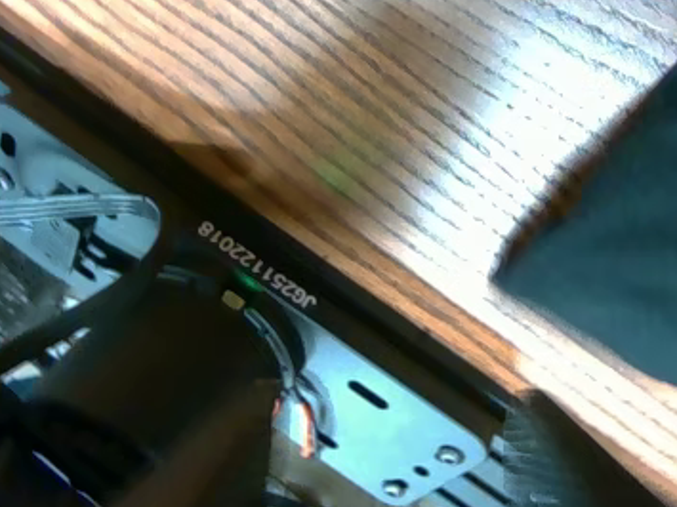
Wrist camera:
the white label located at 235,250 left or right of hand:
left
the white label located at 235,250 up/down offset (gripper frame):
3.2 cm down
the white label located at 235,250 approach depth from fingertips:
10.0 cm
